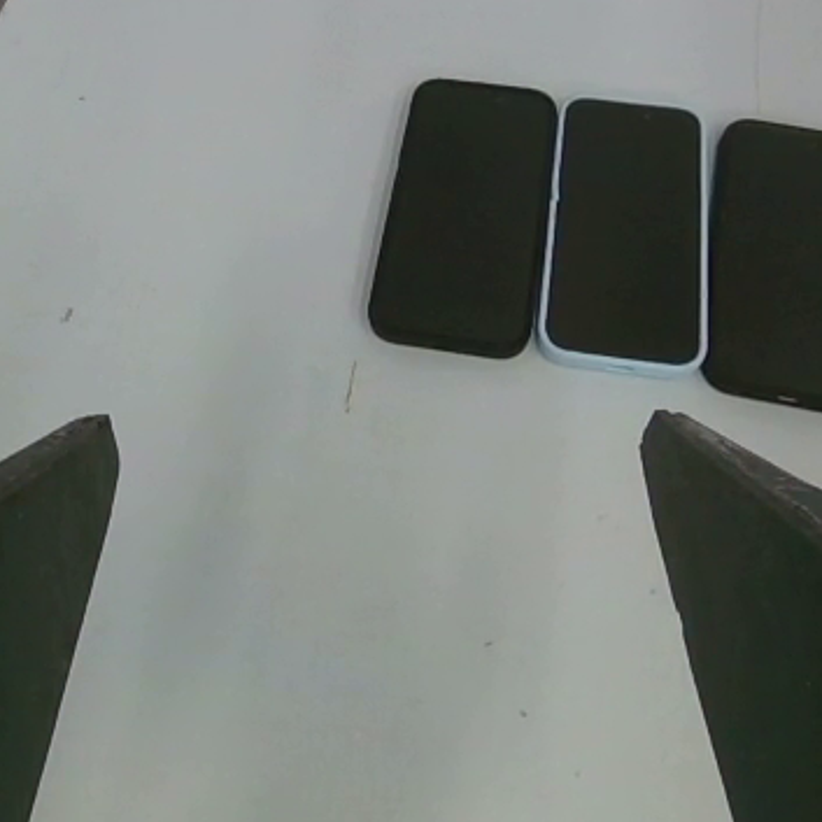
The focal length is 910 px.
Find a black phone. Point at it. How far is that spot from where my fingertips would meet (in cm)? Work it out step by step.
Where the fingertips would meet: at (378, 416), depth: about 14.9 cm
Black phone: at (627, 241), depth: about 43.2 cm
Forward = object depth - fingertip depth = 43.2 - 14.9 = 28.3 cm
Right of the fingertips: about 11.5 cm
Down from the fingertips: about -5.0 cm
Straight-line distance = sqrt(forward^2 + right^2 + down^2) = sqrt(28.3^2 + 11.5^2 + (-5.0)^2) = 31.0 cm
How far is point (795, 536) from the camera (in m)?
0.09
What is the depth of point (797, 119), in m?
0.48
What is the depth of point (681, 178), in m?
0.45
